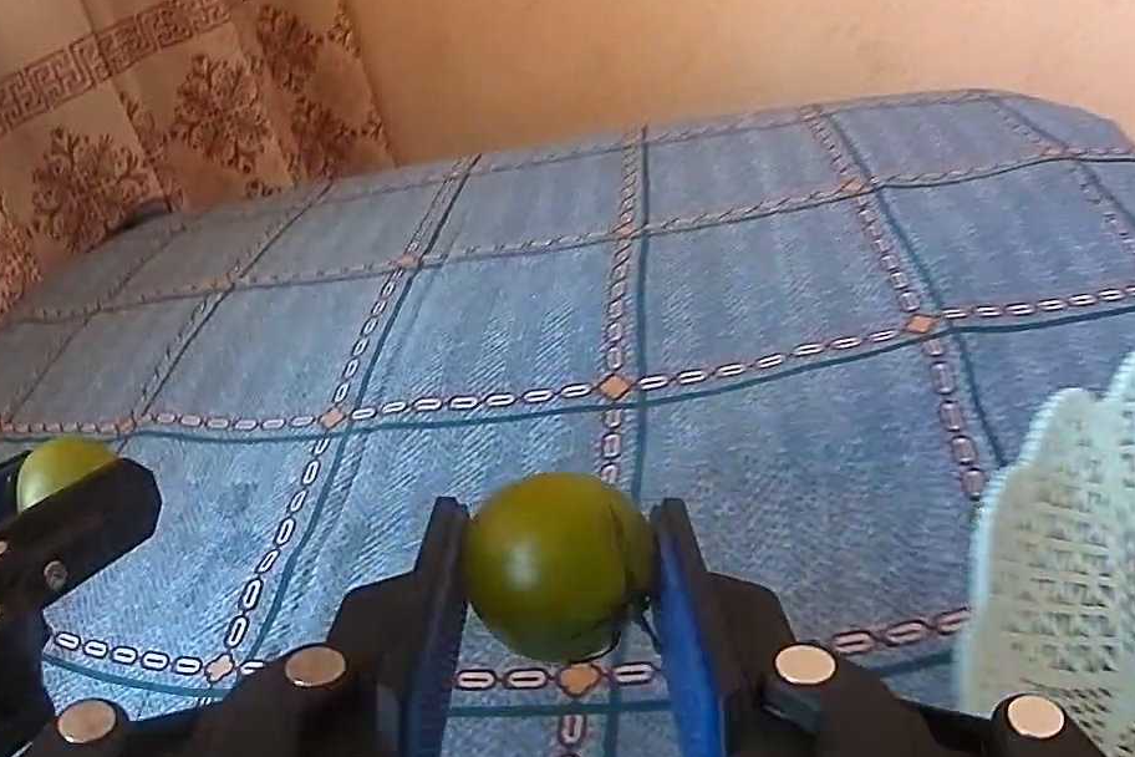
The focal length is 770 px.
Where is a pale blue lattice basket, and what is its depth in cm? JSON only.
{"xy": [1090, 608], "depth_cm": 15.1}
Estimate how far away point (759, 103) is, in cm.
106.8
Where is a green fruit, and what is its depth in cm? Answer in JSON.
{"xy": [558, 552], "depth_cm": 10.7}
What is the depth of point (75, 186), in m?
0.64
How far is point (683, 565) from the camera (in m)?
0.10
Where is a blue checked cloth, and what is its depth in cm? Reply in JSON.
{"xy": [807, 328], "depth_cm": 30.3}
